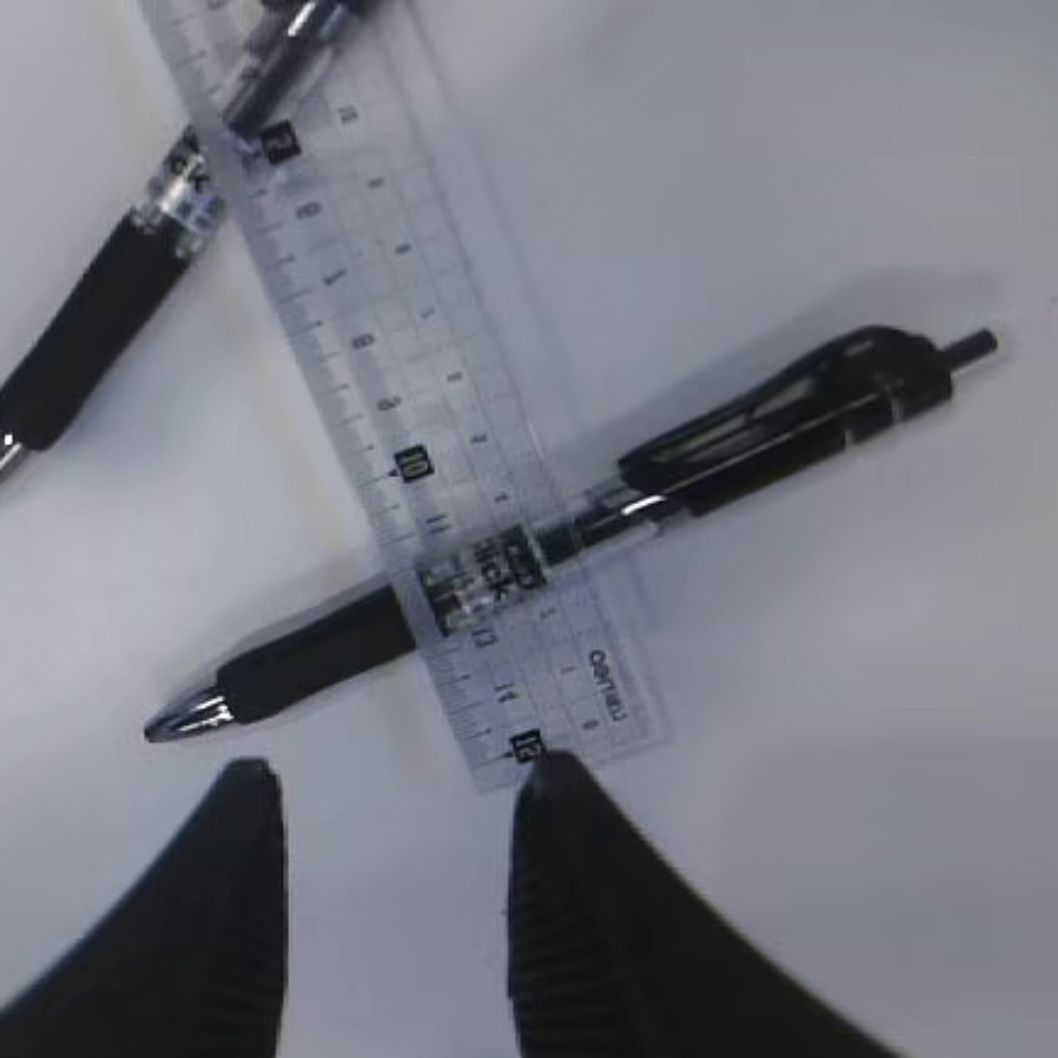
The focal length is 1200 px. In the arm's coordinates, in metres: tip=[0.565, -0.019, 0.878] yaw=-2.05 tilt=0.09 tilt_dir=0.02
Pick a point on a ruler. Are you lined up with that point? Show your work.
Ruler: pixel (338, 201)
Going straight down, the gripper lands at: (399, 540)
Error right in the image ≈ -0.010 m
Error up in the image ≈ 0.051 m
Image right, in the arm's axes = (cos(yaw), sin(yaw)) = (cos(-2.05), sin(-2.05)) = (-0.461, -0.887)
Image up, in the arm's axes = (-sin(yaw), cos(yaw)) = (0.887, -0.461)
Move = error right × image right + error up × image up = -0.010 × (-0.461, -0.887) + 0.051 × (0.887, -0.461) = (0.050, -0.015) m
Goal = tip + move = (0.565, -0.019) + (0.050, -0.015) = (0.615, -0.034) m
Distance to move = √(0.050² + (-0.015)²) = 0.052 m
Lined up (within 0.02 m)? 0.052 ≥ 0.02, so no
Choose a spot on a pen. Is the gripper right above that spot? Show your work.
Pen: pixel (880, 377)
Going straight down, the gripper lands at: (399, 540)
Error right in the image ≈ 0.073 m
Error up in the image ≈ 0.027 m
Image right, in the arm's axes = (cos(yaw), sin(yaw)) = (cos(-2.05), sin(-2.05)) = (-0.461, -0.887)
Image up, in the arm's axes = (-sin(yaw), cos(yaw)) = (0.887, -0.461)
Move = error right × image right + error up × image up = 0.073 × (-0.461, -0.887) + 0.027 × (0.887, -0.461) = (-0.010, -0.077) m
Goal = tip + move = (0.565, -0.019) + (-0.010, -0.077) = (0.555, -0.096) m
Distance to move = √((-0.010)² + (-0.077)²) = 0.078 m
Lined up (within 0.02 m)? 0.078 ≥ 0.02, so no
